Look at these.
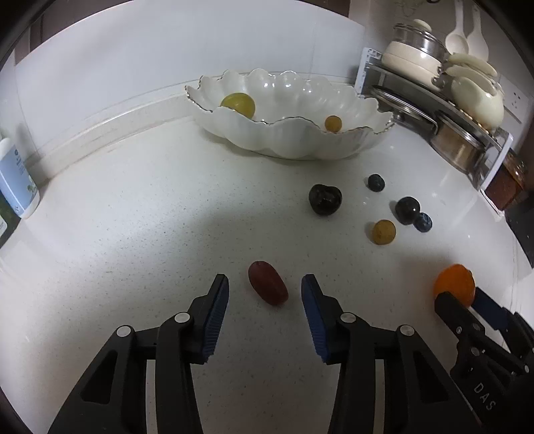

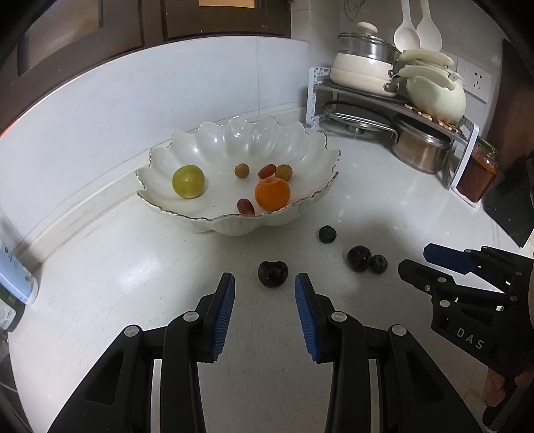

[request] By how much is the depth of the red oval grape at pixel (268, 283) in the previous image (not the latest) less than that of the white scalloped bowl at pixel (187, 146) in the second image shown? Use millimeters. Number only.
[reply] 208
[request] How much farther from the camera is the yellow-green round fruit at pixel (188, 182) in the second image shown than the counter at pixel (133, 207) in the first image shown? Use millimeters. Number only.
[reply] 91
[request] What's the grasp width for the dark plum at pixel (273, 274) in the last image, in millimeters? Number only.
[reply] 30
